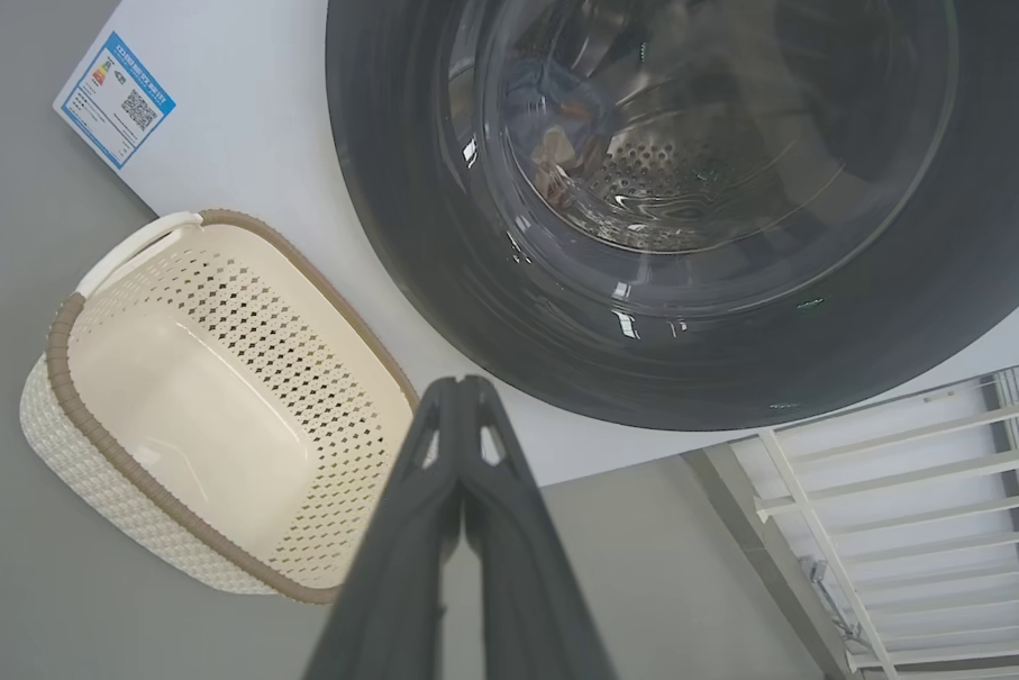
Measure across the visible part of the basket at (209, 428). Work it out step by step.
Real span ≈ 24.0 cm
Edges: (149, 548), (297, 253)
Apparent span = √((297 - 149)² + (548 - 253)²) = 330 px
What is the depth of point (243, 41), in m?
0.39
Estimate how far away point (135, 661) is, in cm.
37.8
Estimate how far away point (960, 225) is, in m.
0.32
